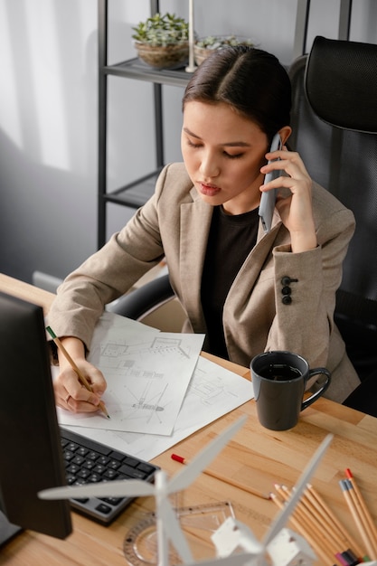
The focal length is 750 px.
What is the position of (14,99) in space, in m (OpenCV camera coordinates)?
(-0.69, -0.73, 3.00)

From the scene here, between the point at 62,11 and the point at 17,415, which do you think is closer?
the point at 17,415

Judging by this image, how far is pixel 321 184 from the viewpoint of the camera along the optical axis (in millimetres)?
1590

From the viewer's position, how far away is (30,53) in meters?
2.86

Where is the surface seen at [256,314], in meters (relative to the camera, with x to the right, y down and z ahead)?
(0.13, 0.06, 1.48)

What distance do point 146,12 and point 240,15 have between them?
361 millimetres

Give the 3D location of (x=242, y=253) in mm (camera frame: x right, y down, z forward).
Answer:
(114, -62, 1582)

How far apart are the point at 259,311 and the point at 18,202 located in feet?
6.55

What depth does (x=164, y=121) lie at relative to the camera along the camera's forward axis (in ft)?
8.63

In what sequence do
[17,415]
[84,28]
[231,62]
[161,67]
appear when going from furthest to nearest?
[84,28], [161,67], [231,62], [17,415]

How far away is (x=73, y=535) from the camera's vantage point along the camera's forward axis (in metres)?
0.95

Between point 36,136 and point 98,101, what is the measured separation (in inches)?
27.2

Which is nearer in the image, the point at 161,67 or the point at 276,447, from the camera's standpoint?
the point at 276,447

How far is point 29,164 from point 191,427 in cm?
218

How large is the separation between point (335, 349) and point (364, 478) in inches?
20.5

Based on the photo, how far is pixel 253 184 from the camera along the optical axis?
1.51 m

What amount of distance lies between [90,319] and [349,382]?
55cm

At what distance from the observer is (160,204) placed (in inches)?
63.1

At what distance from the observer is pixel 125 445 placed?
1116 millimetres

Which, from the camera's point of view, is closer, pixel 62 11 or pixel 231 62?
pixel 231 62

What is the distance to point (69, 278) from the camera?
1573 millimetres

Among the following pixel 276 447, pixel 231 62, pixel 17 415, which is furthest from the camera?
pixel 231 62

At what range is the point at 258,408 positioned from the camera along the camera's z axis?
115 cm
